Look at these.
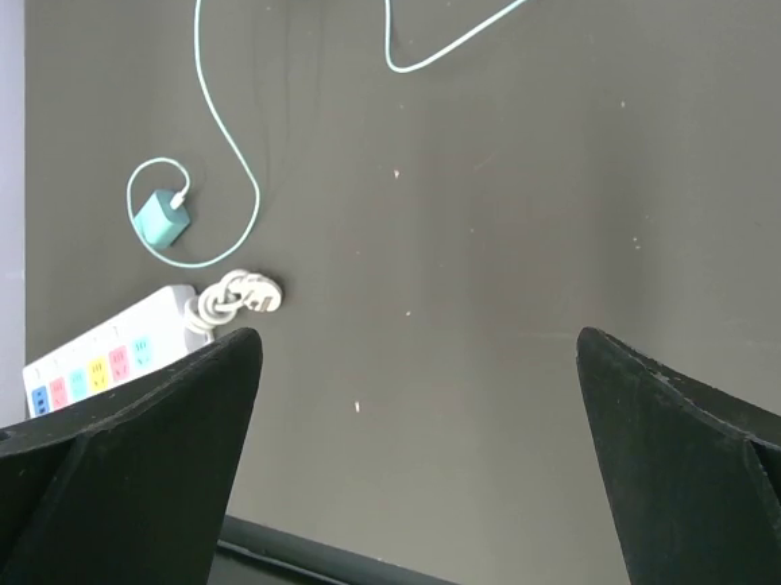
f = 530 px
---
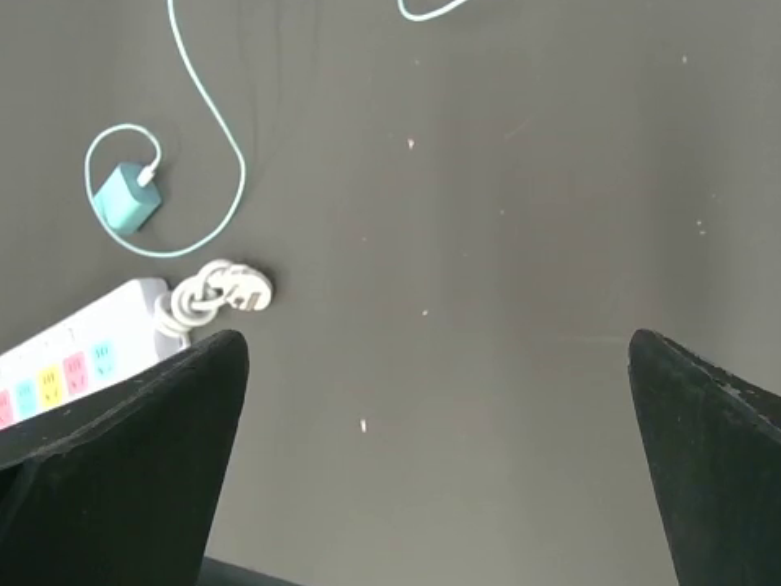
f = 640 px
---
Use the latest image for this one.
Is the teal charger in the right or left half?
Left.
